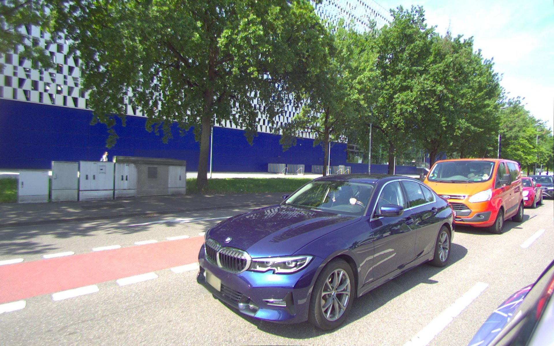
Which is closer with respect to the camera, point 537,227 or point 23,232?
point 23,232

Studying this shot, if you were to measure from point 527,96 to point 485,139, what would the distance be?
709 inches

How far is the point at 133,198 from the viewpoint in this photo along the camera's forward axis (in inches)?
467

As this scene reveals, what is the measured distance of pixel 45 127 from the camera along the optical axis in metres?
21.5

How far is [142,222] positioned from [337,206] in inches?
224

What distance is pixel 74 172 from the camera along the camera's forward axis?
1062 centimetres

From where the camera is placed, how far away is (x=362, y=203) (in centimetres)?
408

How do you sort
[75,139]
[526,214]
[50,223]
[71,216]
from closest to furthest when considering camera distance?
[50,223]
[71,216]
[526,214]
[75,139]

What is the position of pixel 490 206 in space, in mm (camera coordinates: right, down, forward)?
(5247, 853, 6925)

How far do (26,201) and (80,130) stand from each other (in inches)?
608

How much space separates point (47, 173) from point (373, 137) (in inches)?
962

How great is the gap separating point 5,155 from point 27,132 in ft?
6.83

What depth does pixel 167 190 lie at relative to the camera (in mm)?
12878

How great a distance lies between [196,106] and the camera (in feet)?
51.6

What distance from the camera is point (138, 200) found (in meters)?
11.5

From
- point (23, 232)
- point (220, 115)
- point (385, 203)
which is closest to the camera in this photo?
point (385, 203)

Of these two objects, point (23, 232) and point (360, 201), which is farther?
point (23, 232)

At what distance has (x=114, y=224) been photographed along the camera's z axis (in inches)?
300

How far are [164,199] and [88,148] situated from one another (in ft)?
50.8

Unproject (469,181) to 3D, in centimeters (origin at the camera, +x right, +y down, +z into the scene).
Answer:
(507, 30, 741)

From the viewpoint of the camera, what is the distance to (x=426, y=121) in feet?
83.8

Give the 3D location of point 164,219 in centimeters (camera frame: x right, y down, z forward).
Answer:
(-327, 143, 857)

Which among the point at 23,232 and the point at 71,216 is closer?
the point at 23,232
